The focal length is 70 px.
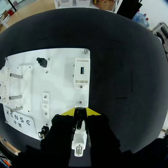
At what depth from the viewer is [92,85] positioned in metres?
0.160

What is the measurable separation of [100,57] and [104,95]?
0.086 meters

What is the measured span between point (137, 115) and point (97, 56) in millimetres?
206

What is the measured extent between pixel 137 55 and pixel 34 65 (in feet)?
0.947

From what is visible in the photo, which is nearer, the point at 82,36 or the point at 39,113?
the point at 39,113

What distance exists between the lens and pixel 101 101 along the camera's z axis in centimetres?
16.0

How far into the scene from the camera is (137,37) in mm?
170

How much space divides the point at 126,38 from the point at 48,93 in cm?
26.3

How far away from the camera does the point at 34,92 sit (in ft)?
0.470

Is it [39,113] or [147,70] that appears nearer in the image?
[39,113]

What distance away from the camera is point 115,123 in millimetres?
161

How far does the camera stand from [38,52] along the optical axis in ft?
0.488

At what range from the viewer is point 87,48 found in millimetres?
161

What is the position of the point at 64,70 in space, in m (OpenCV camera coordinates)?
(-0.040, -0.029, 0.149)

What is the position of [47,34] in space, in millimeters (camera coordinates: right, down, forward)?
(-105, -143, 158)

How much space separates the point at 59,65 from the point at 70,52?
38mm

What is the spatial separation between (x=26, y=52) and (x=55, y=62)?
0.361ft

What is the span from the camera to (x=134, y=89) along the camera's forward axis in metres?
0.167

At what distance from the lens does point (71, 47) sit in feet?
0.522

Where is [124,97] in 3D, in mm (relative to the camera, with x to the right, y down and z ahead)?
(102, 35, 164)
